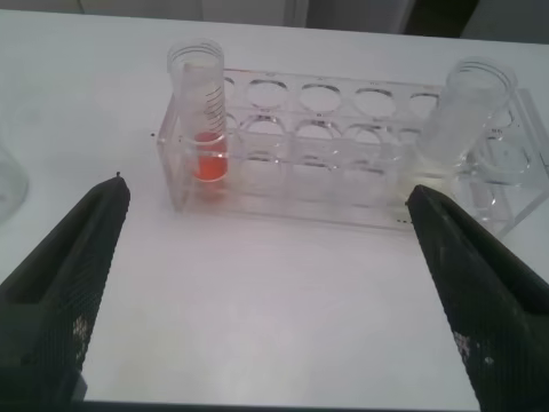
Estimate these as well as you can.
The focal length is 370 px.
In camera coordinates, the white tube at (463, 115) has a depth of 212 millimetres.
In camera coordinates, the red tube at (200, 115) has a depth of 227 millimetres.
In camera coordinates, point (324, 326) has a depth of 241 millimetres.
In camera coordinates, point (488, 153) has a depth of 249 millimetres.
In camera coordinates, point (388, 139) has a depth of 248 millimetres.
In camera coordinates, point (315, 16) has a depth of 1121 millimetres.
